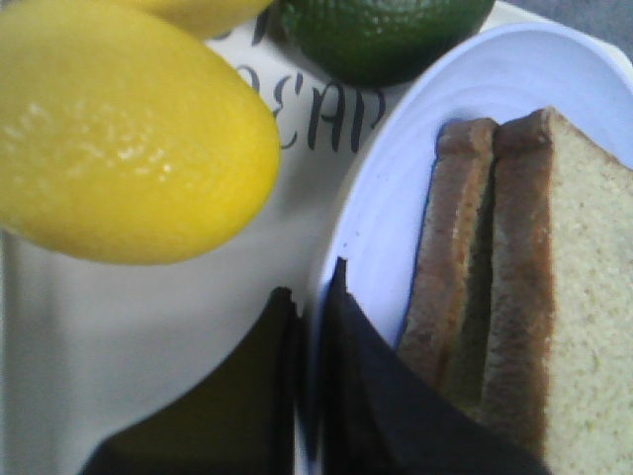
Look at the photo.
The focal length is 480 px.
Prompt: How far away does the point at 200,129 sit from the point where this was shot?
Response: Around 4.2 in.

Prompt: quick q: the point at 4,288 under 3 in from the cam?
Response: No.

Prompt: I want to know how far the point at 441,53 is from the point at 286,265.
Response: Around 3.7 in.

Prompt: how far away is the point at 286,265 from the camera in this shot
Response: Around 7.1 in.

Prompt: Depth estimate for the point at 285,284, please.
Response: Around 7.0 in.

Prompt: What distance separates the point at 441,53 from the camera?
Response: Around 6.9 in.

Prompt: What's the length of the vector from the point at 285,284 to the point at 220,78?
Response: Around 3.4 in.

